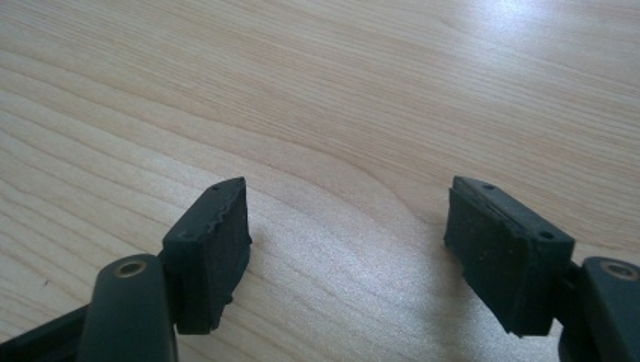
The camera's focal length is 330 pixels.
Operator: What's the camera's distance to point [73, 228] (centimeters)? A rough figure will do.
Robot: 11
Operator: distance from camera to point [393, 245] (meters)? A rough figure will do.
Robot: 0.11
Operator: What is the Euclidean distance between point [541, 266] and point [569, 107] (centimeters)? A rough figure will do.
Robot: 10
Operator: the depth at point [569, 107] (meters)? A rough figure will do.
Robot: 0.13
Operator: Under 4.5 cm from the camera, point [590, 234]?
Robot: Nope.
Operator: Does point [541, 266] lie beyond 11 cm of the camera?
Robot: Nope.
